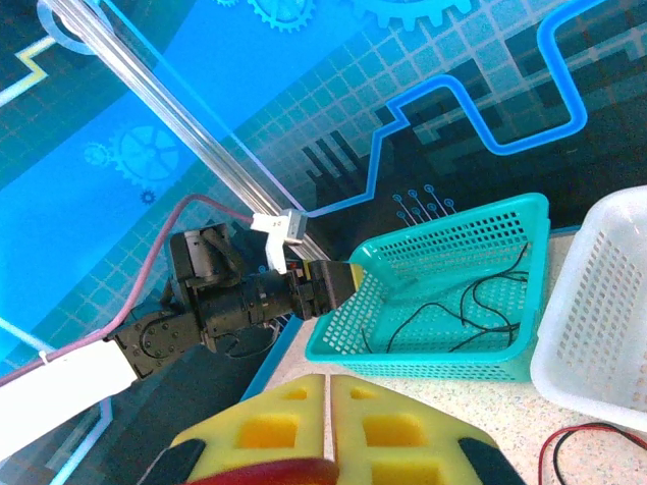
Which sits further from the lens, the point at 374,411 or the point at 408,358? Answer in a sentence.
When the point at 408,358 and the point at 374,411 are compared by camera distance, the farther is the point at 408,358.

Between the point at 211,98 and the point at 200,463, which is nearer the lens? Answer in a sentence.
Comparing the point at 200,463 with the point at 211,98, the nearer to the camera is the point at 200,463.

What's the camera's distance to the point at 359,208? Measure in inches. Round it. Answer in a sentence.
Along the camera's viewing axis, the point at 359,208 is 33 in out.

Tell me whether the point at 571,290 is closer to the camera than the point at 224,367.
Yep

Can you measure the point at 571,290 to the point at 224,367? Measure in inches. Round it. Answer in a sentence.
The segment joining the point at 571,290 and the point at 224,367 has a length of 27 in.

